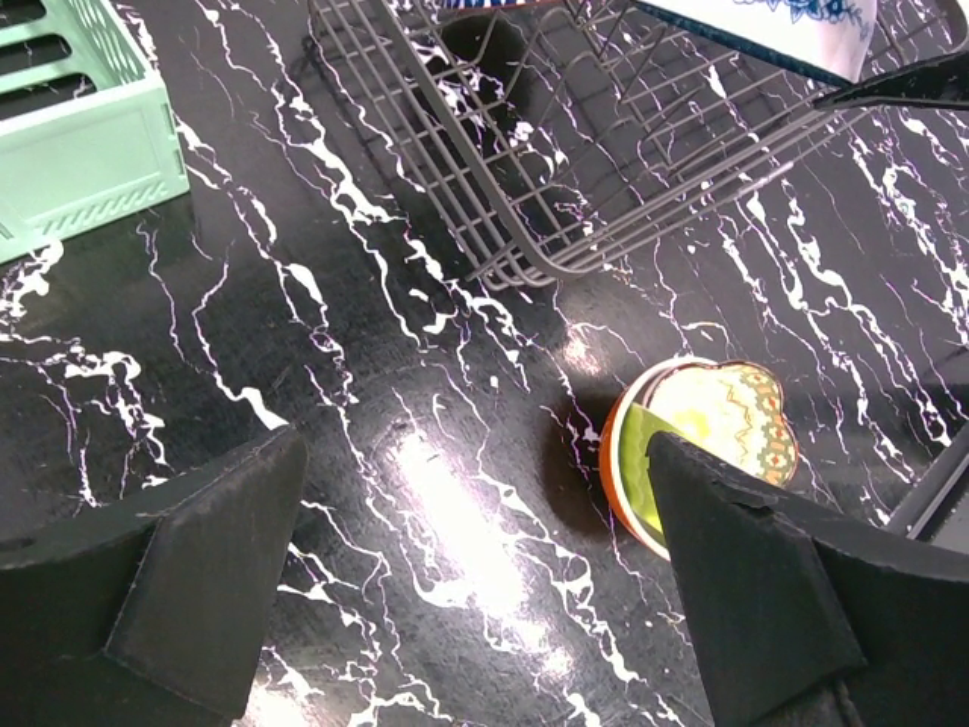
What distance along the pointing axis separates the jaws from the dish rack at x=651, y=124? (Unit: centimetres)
I'd say 34.4 cm.
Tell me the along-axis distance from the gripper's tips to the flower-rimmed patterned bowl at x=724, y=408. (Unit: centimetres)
The flower-rimmed patterned bowl at x=724, y=408: 12.9 cm.
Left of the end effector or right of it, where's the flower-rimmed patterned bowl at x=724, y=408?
For the flower-rimmed patterned bowl at x=724, y=408, it's right.
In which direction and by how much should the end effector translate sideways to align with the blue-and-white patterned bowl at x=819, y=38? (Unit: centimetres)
Best guess: 13.6 cm to the right.
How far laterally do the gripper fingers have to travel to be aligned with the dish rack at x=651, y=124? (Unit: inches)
About 4.9 in to the right, I think.
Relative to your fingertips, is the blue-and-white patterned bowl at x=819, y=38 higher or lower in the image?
The blue-and-white patterned bowl at x=819, y=38 is higher in the image.
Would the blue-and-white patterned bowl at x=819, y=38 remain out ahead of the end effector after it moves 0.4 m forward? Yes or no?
No
